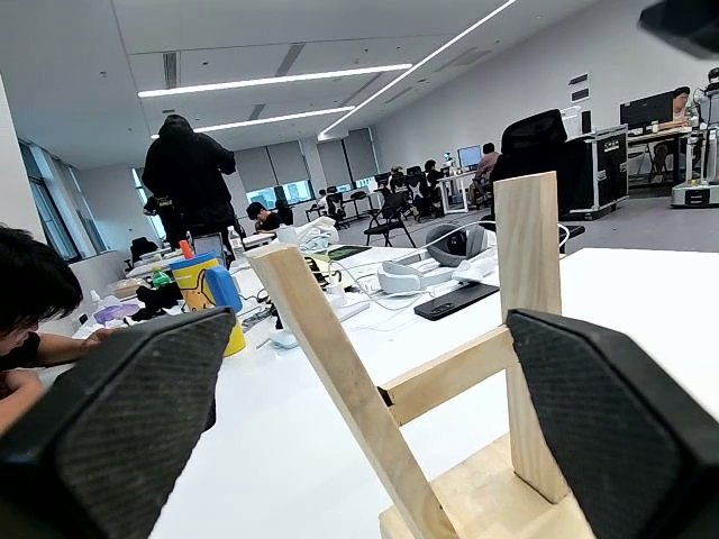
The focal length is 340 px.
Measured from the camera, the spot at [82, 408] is 51mm away.
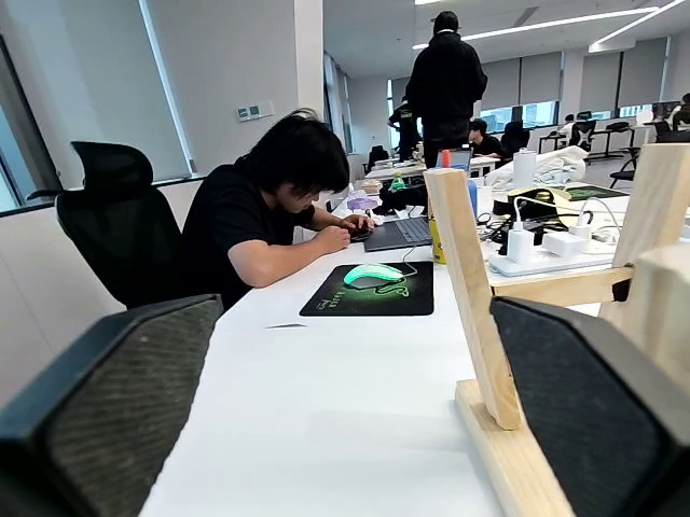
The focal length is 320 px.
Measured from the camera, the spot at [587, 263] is 620mm away.
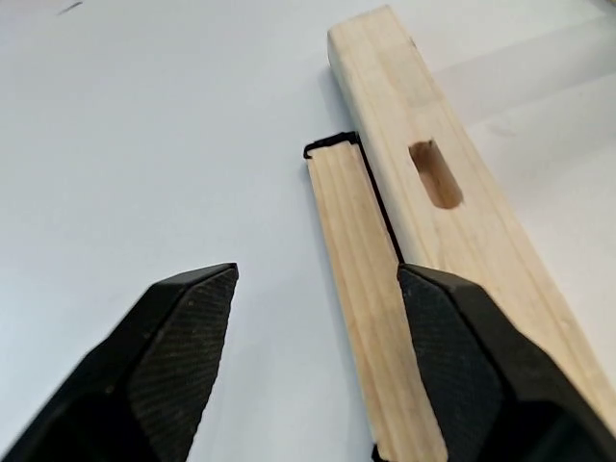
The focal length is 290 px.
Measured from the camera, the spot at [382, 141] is 116mm away.
